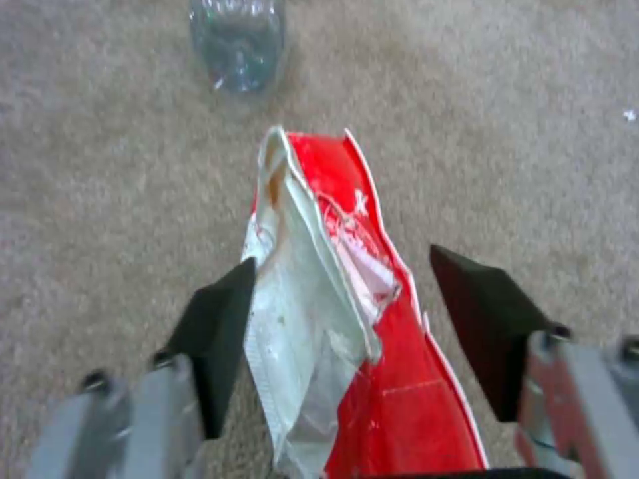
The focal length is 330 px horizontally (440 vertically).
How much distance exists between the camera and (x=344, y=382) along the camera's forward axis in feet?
0.36

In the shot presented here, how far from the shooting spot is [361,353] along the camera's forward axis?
0.11 metres

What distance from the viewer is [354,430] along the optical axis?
0.11 meters

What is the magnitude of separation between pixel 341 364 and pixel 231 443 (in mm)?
65

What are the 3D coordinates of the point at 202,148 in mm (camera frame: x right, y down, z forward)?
(-73, -41, 205)

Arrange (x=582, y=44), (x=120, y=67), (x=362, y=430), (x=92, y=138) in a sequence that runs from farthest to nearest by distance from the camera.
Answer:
1. (x=582, y=44)
2. (x=120, y=67)
3. (x=92, y=138)
4. (x=362, y=430)

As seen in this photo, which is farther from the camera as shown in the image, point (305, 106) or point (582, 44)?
point (582, 44)

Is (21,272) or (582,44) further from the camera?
(582,44)

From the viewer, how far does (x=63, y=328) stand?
149 mm

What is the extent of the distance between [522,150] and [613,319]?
0.11 m

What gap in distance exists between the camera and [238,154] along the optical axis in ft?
0.68

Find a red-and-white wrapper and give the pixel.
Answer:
[347,266]

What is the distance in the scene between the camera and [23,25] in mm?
227

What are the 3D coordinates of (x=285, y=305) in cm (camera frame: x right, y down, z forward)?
(-1.5, 2.3, 14.2)

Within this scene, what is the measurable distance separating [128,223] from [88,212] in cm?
2.2

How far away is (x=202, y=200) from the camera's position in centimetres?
18.9

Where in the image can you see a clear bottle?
(237,40)

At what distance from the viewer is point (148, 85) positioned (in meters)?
0.22

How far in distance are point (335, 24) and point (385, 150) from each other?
0.372 ft
